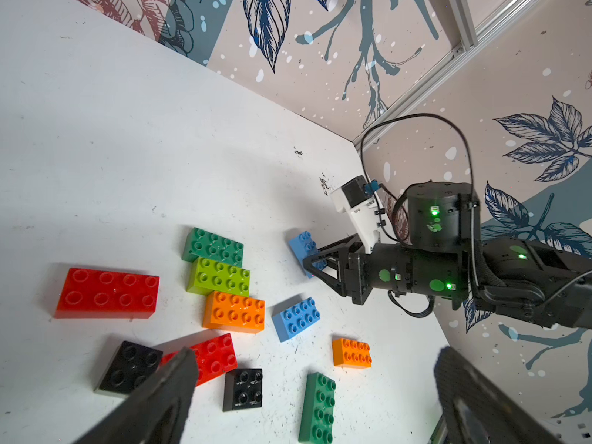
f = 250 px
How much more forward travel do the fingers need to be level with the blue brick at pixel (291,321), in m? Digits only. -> 0.167
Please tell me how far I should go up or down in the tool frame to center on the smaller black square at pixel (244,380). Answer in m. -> down by 0.153
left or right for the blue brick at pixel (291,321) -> left
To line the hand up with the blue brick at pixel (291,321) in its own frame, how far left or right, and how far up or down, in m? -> left by 0.031, then down by 0.168
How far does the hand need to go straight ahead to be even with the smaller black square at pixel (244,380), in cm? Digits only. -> 8.6
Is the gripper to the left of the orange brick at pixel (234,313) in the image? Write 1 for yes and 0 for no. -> 0
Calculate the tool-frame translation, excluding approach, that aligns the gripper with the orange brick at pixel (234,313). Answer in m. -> left by 0.087, then down by 0.118
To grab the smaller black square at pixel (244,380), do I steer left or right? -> left
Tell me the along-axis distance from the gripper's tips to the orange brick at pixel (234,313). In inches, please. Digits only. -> 5.2
